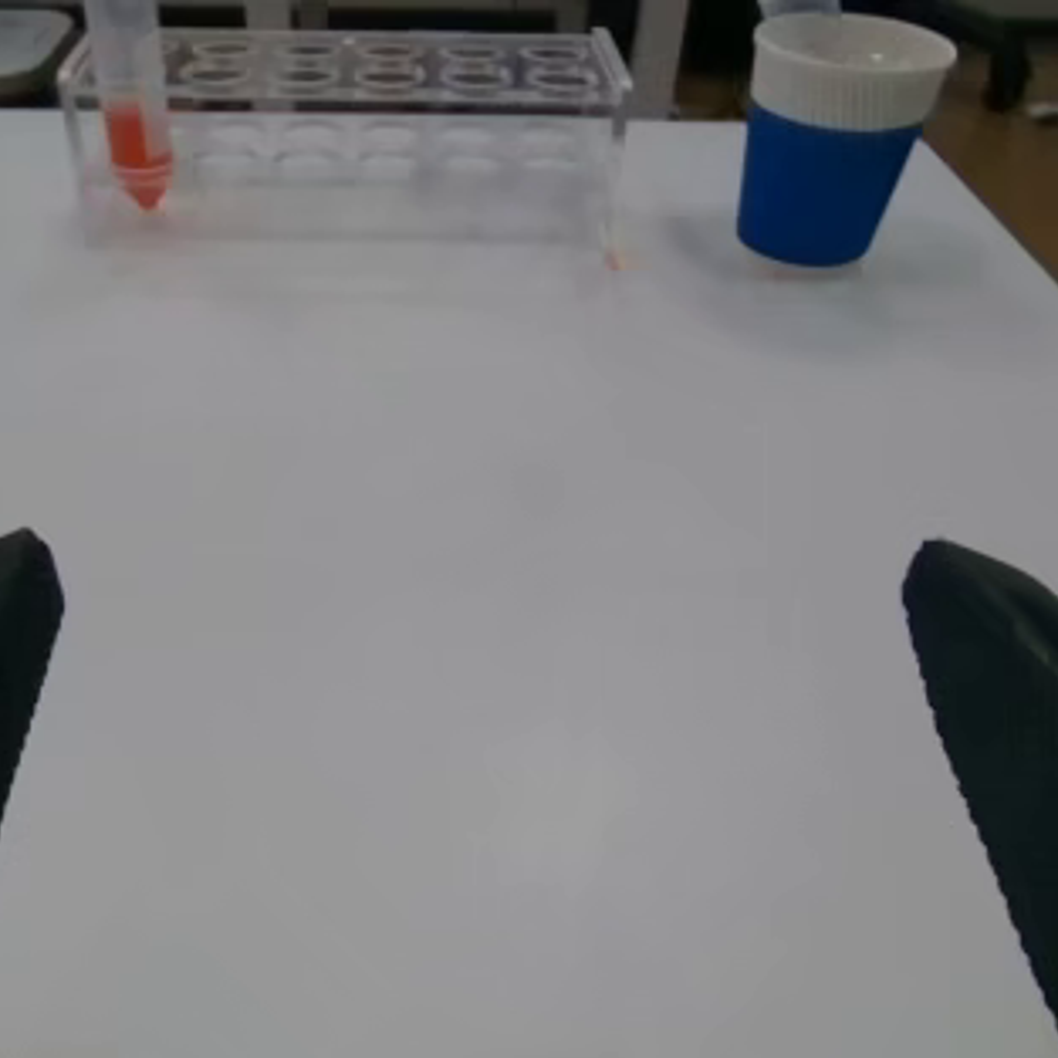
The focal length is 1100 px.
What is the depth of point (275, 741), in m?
0.292
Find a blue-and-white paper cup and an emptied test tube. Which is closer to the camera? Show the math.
Blue-and-white paper cup: pixel (850, 69), depth ≈ 41.4 cm
Emptied test tube: pixel (133, 163), depth ≈ 48.0 cm
Depths: 41.4 < 48.0
Closer to the camera: blue-and-white paper cup
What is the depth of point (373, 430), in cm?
39.7
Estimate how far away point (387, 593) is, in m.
0.333
